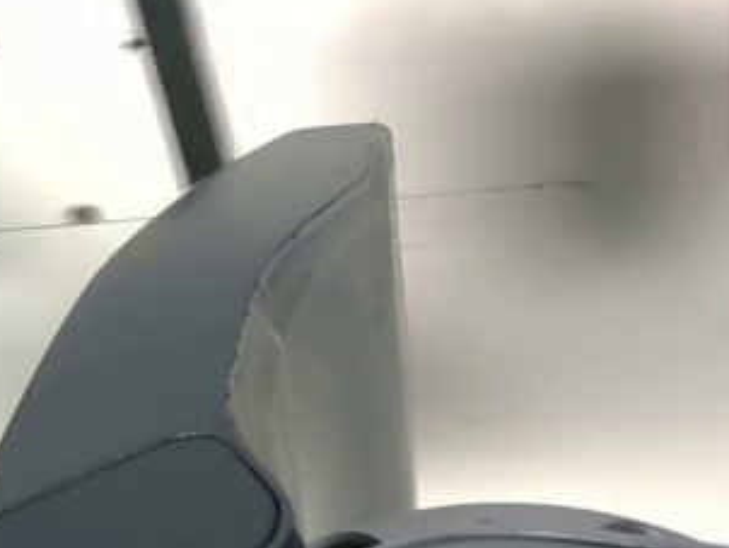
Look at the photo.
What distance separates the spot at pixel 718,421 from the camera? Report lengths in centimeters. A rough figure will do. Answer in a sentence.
Along the camera's viewing axis, the spot at pixel 718,421 is 38 cm out.
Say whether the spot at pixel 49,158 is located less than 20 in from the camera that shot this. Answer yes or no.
yes
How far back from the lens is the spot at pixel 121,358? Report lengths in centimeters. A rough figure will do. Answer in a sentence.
The spot at pixel 121,358 has a depth from the camera of 9 cm.
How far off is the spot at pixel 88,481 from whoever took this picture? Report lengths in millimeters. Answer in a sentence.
Measured from the camera, the spot at pixel 88,481 is 74 mm away.
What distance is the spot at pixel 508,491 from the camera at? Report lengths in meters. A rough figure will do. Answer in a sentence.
The distance between the lens and the spot at pixel 508,491 is 0.41 m.
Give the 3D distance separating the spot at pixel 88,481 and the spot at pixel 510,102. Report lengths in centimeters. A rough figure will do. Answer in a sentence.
The spot at pixel 88,481 and the spot at pixel 510,102 are 25 cm apart.
